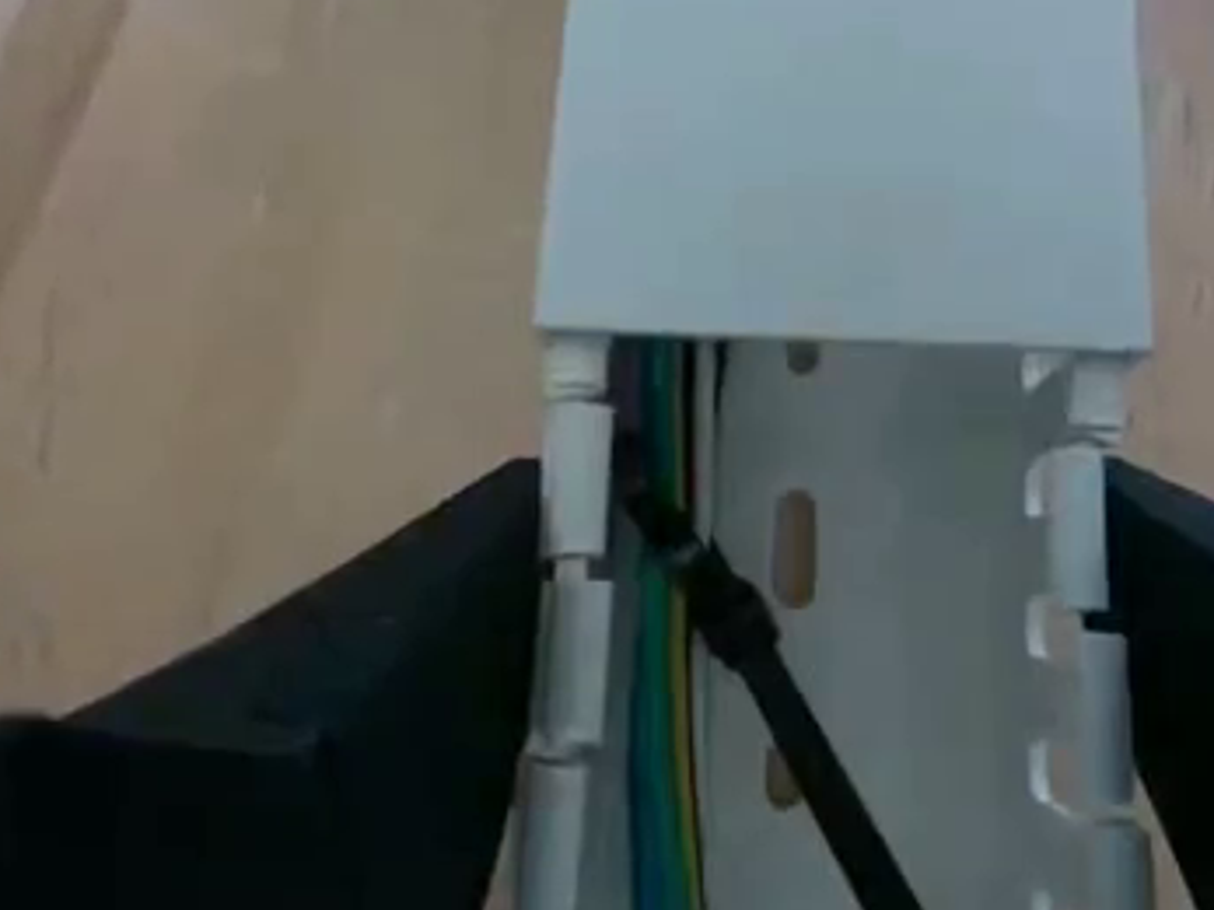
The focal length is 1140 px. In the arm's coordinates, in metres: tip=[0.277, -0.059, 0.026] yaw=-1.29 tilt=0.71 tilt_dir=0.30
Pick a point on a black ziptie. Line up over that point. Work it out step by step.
Black ziptie: at (809, 750)
Where the gripper would land: (776, 562)
Gap right in the picture ≈ 0.003 m
Gap up in the picture ≈ -0.021 m
Picture right, in the arm's axes = (cos(yaw), sin(yaw)) = (cos(-1.29), sin(-1.29)) = (0.277, -0.961)
Picture up, in the arm's axes = (-sin(yaw), cos(yaw)) = (0.961, 0.277)
Move = gap right × picture right + gap up × picture up = 0.003 × (0.277, -0.961) + (-0.021) × (0.961, 0.277) = (-0.019, -0.009) m
New position = tip + move = (0.277, -0.059) + (-0.019, -0.009) = (0.258, -0.068) m
Distance to move = √((-0.019)² + (-0.009)²) = 0.021 m
Already lined up (within 0.02 m)? 0.021 ≥ 0.02, so no
